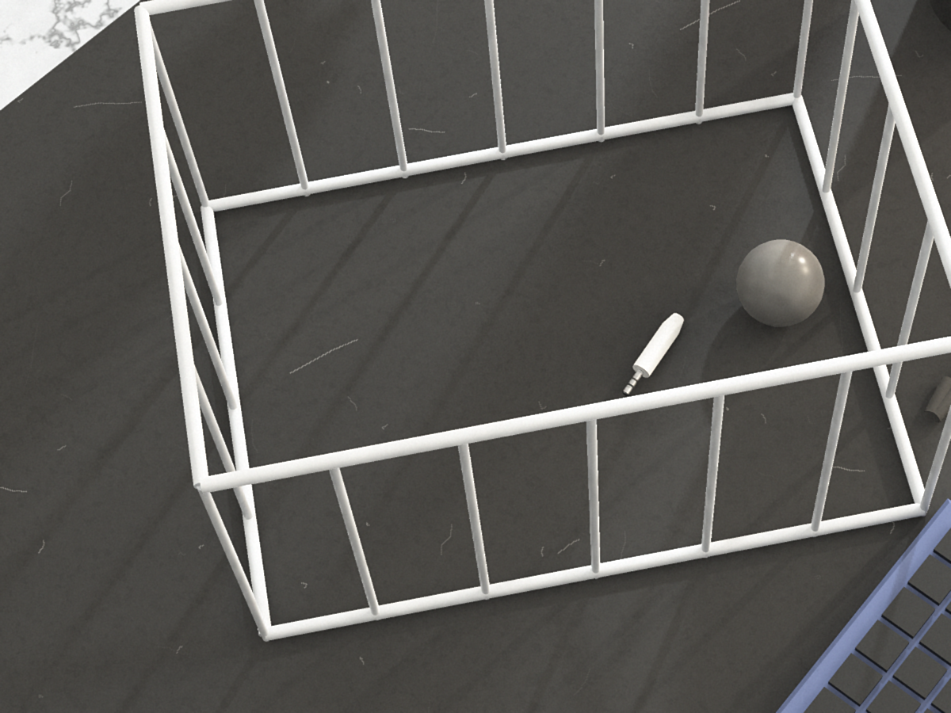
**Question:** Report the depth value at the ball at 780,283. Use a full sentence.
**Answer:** The ball at 780,283 is at a depth of 93.0 cm.

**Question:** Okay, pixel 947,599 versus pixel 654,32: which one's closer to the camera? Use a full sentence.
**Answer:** Of pixel 947,599 and pixel 654,32, the camera is closer to pixel 947,599.

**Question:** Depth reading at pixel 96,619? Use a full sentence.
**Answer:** The distance between the lens and pixel 96,619 is 91.4 cm.

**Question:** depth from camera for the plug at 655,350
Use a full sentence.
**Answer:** Looking through the camera, the plug at 655,350 is about 95.0 cm away.

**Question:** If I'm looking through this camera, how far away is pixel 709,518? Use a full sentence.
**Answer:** Pixel 709,518 is at a depth of 87.2 cm.

